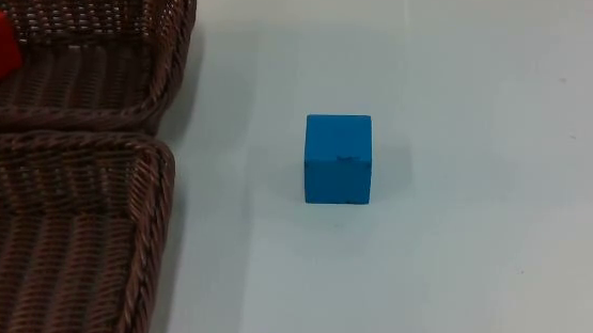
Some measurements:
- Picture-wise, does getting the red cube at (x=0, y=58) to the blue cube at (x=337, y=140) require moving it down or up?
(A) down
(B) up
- (A) down
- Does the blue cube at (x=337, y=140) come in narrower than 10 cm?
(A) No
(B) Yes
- (B) Yes
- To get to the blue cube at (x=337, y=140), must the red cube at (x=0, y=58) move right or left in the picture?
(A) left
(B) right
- (B) right
